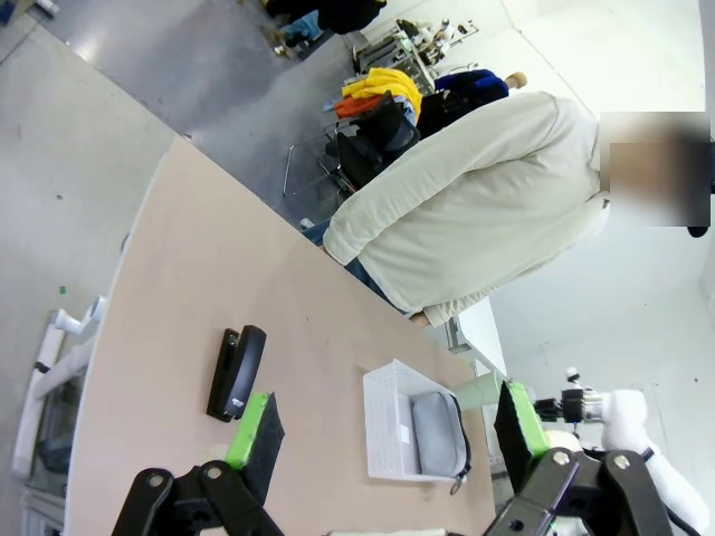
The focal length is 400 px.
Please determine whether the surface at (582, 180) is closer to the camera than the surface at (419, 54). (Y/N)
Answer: Y.
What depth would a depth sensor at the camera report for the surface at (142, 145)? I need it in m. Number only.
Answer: 1.49
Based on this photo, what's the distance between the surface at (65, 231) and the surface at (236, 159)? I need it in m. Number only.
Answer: 1.16
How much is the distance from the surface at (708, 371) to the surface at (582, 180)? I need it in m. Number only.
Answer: 3.21
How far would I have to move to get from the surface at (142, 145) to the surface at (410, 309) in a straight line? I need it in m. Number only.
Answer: 1.36
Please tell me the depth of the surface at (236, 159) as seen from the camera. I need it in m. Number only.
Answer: 2.07
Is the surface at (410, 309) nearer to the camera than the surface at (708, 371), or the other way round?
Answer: surface at (410, 309)
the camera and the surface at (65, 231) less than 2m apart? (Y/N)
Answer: Y.
